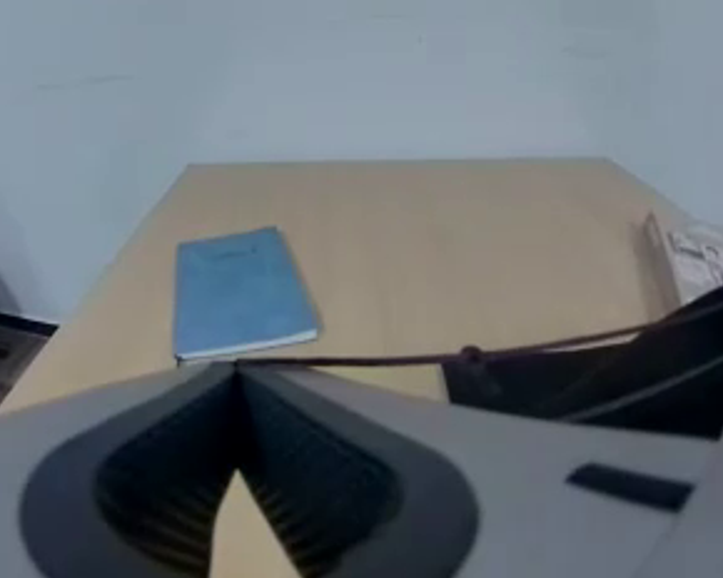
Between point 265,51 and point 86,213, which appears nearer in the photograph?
point 265,51

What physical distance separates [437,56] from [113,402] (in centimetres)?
81.6

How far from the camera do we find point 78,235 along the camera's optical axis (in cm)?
87.5

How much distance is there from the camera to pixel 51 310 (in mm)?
1073

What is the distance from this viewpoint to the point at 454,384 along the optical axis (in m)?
0.364

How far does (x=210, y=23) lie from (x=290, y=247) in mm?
511

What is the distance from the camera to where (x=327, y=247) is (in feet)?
1.716

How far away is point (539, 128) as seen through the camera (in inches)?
31.90

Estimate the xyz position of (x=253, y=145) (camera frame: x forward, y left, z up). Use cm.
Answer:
(75.9, 22.9, 31.3)

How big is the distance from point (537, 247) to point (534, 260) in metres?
0.033

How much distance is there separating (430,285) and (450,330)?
74mm

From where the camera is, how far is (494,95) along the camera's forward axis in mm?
754

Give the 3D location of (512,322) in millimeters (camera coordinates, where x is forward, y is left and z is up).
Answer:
(440, -166, -40)

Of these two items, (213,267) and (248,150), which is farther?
(248,150)

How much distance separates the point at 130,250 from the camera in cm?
46.3

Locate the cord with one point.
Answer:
(377, 362)

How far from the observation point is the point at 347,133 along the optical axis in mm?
767

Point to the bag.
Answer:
(711, 340)

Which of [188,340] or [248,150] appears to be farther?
[248,150]
